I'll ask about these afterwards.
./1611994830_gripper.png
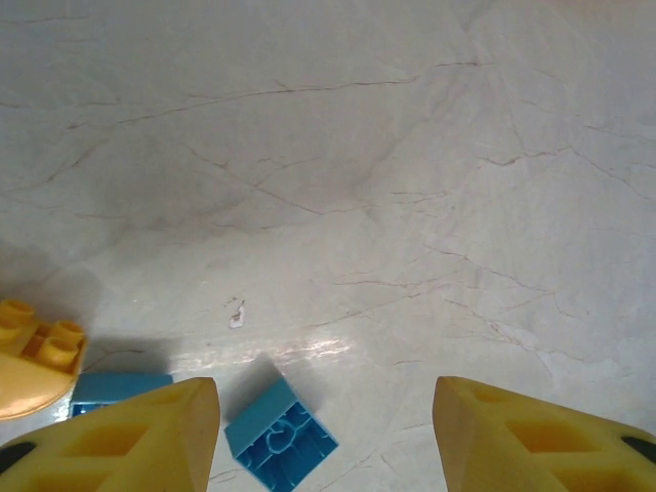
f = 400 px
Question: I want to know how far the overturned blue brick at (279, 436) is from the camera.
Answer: It's about 0.166m away.

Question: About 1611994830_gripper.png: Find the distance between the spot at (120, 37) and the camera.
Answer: 0.131m.

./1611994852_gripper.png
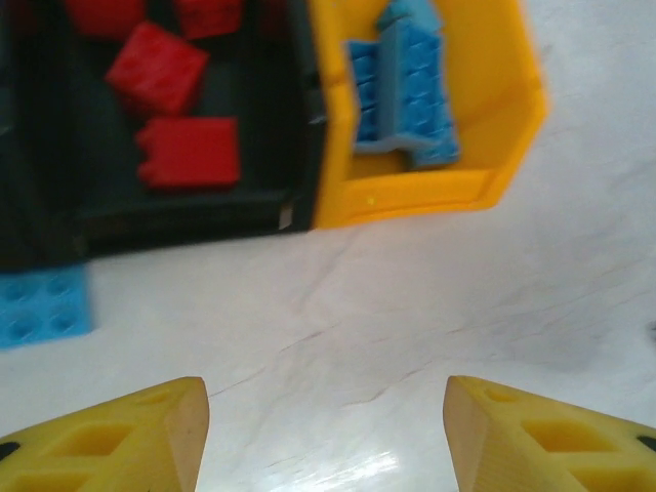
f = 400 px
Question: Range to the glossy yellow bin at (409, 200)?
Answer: I'd say 0.222m.

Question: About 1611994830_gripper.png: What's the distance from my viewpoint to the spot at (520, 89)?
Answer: Estimated at 0.205m.

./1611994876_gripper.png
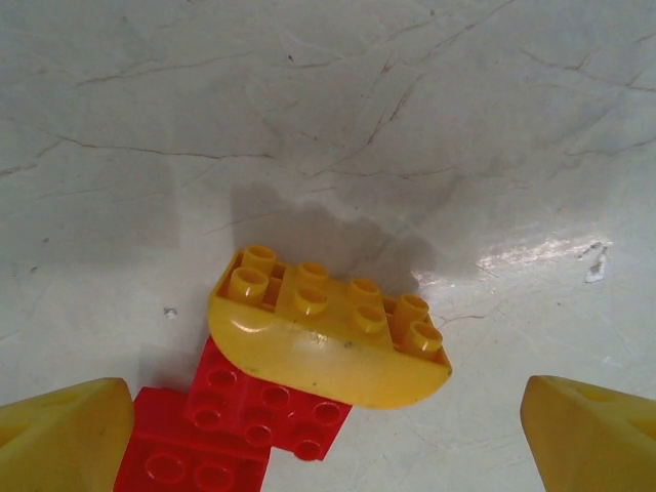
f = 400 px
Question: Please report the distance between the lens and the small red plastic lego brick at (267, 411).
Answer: It's about 0.123m away.

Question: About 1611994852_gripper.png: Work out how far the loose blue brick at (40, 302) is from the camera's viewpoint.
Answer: Depth: 0.175m.

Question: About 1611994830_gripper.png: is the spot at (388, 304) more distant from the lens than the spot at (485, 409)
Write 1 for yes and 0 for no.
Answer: 1

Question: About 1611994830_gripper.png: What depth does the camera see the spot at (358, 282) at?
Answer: I'd say 0.184m.

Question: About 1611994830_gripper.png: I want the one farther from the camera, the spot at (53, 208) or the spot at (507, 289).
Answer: It would be the spot at (507, 289).

